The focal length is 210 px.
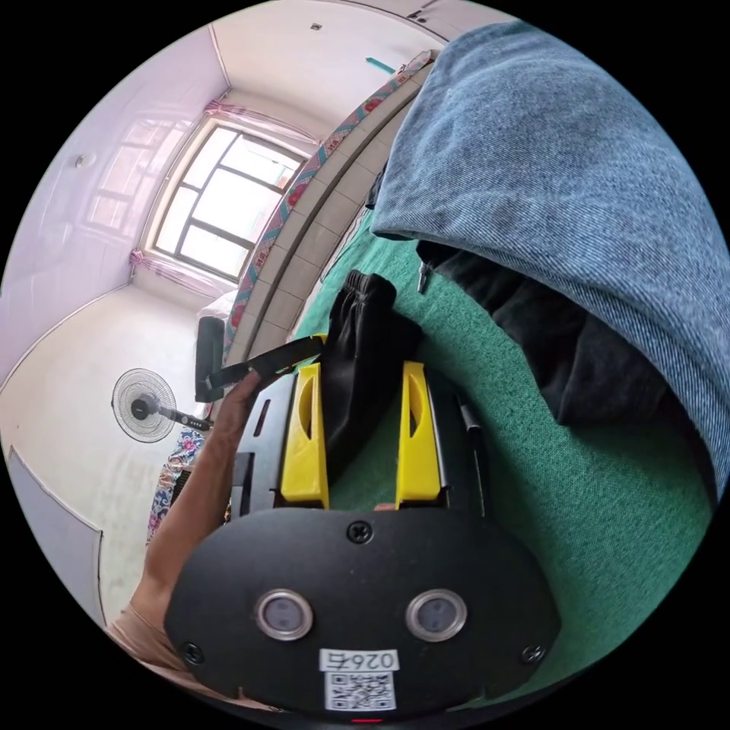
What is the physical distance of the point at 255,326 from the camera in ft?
5.093

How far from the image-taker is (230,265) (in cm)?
272.3

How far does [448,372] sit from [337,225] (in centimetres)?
158.8

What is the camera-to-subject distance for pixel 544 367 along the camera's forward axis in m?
0.113

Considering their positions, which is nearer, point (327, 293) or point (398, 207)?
point (398, 207)

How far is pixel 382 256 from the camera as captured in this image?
0.402 m

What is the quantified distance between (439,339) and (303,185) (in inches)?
63.26

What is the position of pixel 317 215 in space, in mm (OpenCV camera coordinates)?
(-332, -1114, 1258)

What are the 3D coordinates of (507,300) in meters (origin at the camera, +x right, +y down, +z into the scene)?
(0.121, -0.061, 0.151)

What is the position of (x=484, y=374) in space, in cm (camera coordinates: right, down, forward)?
(10.2, 0.1, 16.5)

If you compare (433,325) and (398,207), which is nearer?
(398,207)

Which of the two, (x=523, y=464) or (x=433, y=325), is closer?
(x=523, y=464)

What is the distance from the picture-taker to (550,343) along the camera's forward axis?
11.0 cm

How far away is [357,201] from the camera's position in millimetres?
1267

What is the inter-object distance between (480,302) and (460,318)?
30 millimetres

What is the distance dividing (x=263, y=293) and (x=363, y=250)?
4.019 ft

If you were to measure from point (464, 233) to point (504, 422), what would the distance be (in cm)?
13.5

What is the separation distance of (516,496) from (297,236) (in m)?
1.690

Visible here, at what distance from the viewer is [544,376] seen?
4.44 inches

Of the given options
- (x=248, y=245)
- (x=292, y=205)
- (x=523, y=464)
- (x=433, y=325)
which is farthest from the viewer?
(x=248, y=245)

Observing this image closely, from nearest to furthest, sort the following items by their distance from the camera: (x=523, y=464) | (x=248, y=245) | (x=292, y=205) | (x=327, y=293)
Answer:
(x=523, y=464), (x=327, y=293), (x=292, y=205), (x=248, y=245)

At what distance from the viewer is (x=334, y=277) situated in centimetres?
63.0

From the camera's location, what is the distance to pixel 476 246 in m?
0.112
